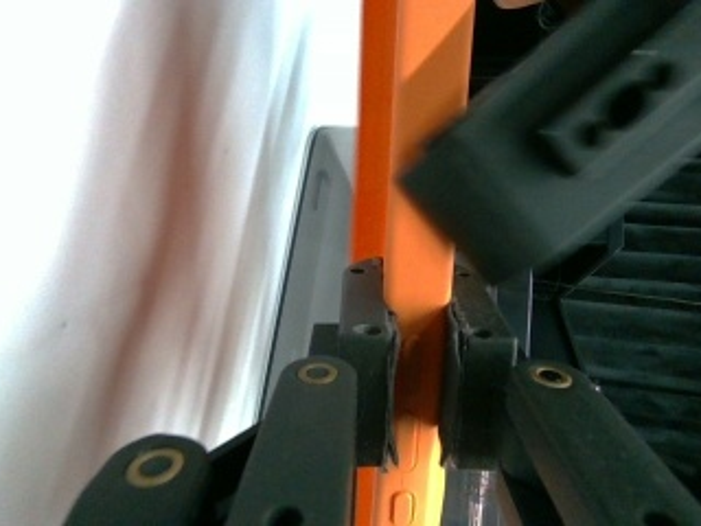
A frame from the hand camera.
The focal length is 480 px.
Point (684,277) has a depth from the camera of 205 centimeters.
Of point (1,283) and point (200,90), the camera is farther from point (200,90).
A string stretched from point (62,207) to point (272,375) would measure 11 centimeters.
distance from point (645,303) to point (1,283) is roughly 241 centimeters
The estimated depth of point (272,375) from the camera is 19 centimeters.
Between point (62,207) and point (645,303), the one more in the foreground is point (62,207).
